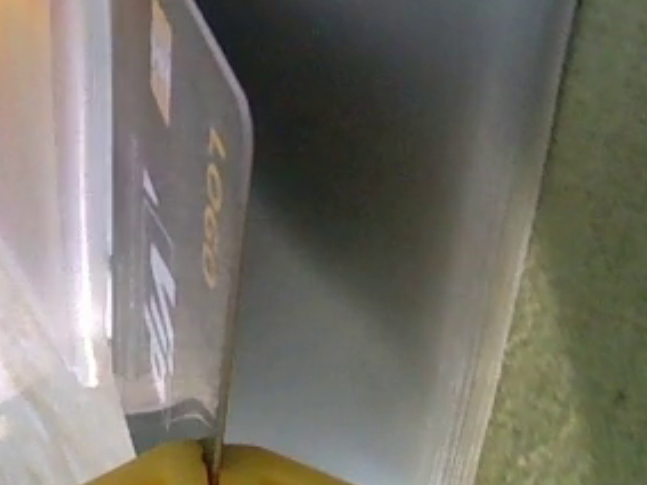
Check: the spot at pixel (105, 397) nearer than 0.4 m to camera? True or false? True.
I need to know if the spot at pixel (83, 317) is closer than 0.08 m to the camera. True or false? False.
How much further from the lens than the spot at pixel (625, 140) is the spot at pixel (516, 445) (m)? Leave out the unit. 0.023
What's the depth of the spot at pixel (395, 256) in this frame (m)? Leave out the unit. 0.100
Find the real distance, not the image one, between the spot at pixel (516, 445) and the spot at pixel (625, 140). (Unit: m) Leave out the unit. 0.036
